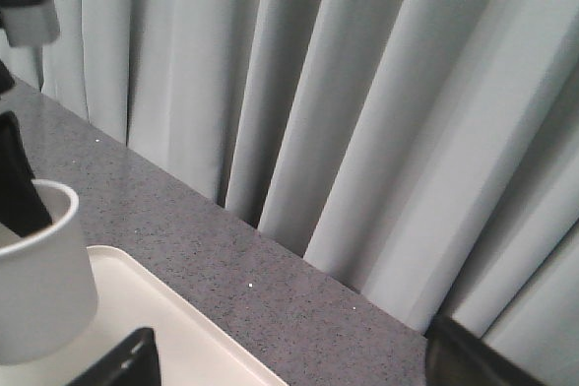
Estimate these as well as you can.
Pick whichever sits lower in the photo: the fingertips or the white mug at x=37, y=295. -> In the photo, the fingertips appear lower than the white mug at x=37, y=295.
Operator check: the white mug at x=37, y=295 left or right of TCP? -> Left, no doubt.
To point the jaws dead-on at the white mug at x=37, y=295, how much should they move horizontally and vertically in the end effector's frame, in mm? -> It's 153mm left and 70mm down in the gripper's frame.
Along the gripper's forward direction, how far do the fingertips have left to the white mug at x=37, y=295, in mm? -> That'd be 156mm.
